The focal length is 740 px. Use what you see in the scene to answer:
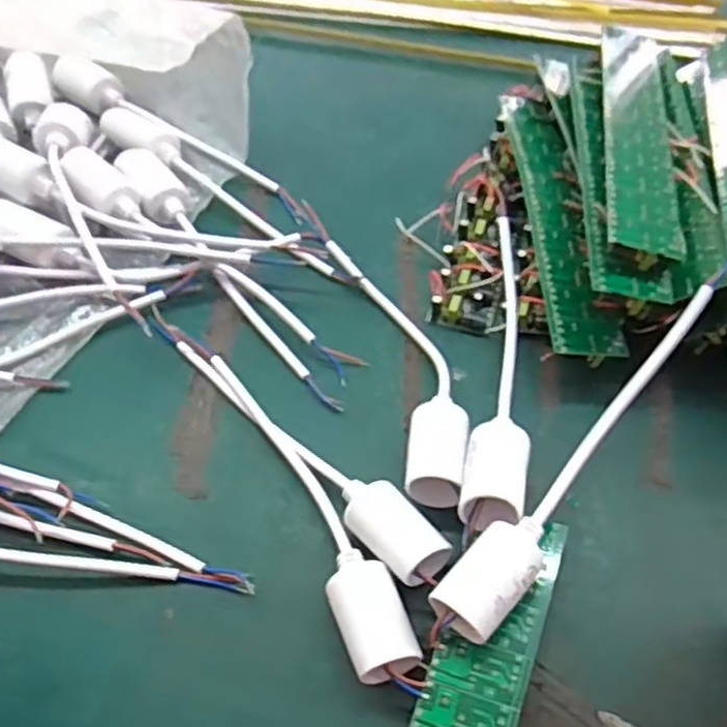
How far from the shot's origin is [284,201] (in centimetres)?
47.4

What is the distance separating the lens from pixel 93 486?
0.355 meters

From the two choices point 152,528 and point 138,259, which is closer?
point 152,528

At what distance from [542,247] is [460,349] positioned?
0.228 feet

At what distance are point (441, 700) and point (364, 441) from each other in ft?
0.413

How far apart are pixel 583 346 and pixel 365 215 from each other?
0.174 meters

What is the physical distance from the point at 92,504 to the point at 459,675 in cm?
18.5

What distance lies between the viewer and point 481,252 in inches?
16.77

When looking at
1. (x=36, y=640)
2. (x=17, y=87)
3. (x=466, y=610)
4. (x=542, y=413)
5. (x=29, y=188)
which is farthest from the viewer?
(x=17, y=87)

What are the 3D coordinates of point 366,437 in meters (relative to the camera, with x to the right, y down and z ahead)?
(0.002, 0.037, 0.361)

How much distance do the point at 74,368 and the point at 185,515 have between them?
113mm

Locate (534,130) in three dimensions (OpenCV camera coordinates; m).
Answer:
(0.106, -0.144, 0.462)

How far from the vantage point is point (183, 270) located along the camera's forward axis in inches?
16.63

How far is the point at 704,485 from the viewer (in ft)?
1.156

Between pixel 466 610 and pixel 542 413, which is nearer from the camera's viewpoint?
pixel 466 610

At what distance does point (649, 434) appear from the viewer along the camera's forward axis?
36.2cm

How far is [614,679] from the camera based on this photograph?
0.297 metres

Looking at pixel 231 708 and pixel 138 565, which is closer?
pixel 231 708

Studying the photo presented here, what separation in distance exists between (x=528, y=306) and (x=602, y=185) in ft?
0.235

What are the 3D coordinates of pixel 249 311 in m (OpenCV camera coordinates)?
(-0.062, -0.028, 0.416)

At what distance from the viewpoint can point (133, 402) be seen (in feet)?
1.272

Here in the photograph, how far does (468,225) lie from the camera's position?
0.445 m

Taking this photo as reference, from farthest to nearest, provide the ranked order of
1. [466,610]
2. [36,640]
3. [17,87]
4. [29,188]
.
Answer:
[17,87] > [29,188] > [36,640] > [466,610]
